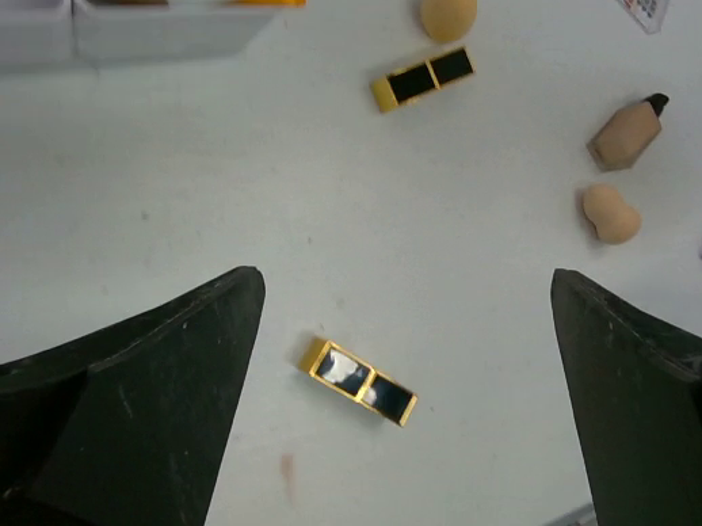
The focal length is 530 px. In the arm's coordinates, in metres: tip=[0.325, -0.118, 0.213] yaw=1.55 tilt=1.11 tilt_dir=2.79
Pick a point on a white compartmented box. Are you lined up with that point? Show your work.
White compartmented box: pixel (52, 25)
Where the gripper would land if it went straight down: (237, 284)
Gap right in the image ≈ -0.096 m
Gap up in the image ≈ 0.107 m
Image right, in the arm's axes = (cos(yaw), sin(yaw)) = (cos(1.55), sin(1.55)) = (0.021, 1.000)
Image up, in the arm's axes = (-sin(yaw), cos(yaw)) = (-1.000, 0.021)
Move = gap right × image right + gap up × image up = -0.096 × (0.021, 1.000) + 0.107 × (-1.000, 0.021) = (-0.109, -0.094) m
New position = tip + move = (0.325, -0.118) + (-0.109, -0.094) = (0.216, -0.212) m
Length of the move = √((-0.109)² + (-0.094)²) = 0.144 m
Lined up (within 0.02 m)? 0.144 ≥ 0.02, so no
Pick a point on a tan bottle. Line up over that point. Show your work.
Tan bottle: pixel (633, 126)
Where the gripper would land if it went straight down: (237, 284)
Gap right in the image ≈ 0.323 m
Gap up in the image ≈ 0.140 m
Image right, in the arm's axes = (cos(yaw), sin(yaw)) = (cos(1.55), sin(1.55)) = (0.021, 1.000)
Image up, in the arm's axes = (-sin(yaw), cos(yaw)) = (-1.000, 0.021)
Move = gap right × image right + gap up × image up = 0.323 × (0.021, 1.000) + 0.140 × (-1.000, 0.021) = (-0.133, 0.326) m
New position = tip + move = (0.325, -0.118) + (-0.133, 0.326) = (0.192, 0.208) m
Length of the move = √((-0.133)² + 0.326²) = 0.352 m
Lined up already (within 0.02 m)? 0.352 ≥ 0.02, so no
